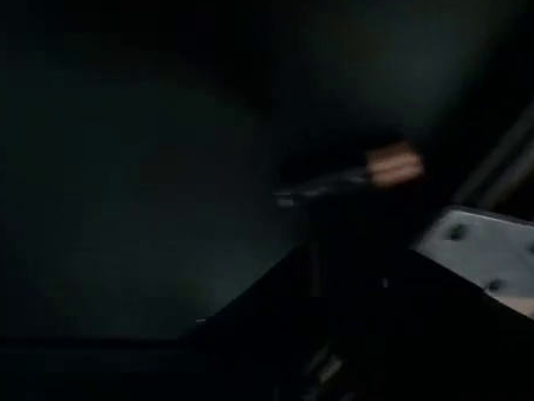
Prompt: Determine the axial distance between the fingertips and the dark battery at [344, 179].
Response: Around 3.8cm forward.

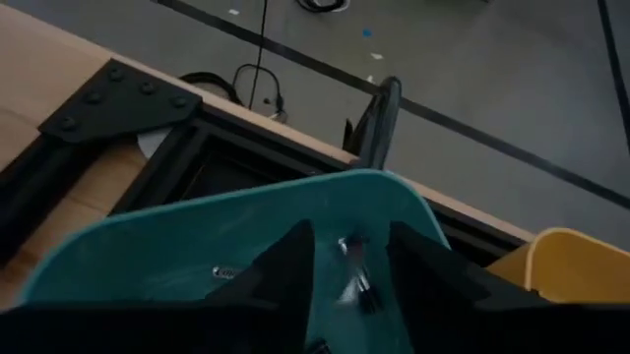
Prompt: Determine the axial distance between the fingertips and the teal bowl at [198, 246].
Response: Around 3.5cm forward.

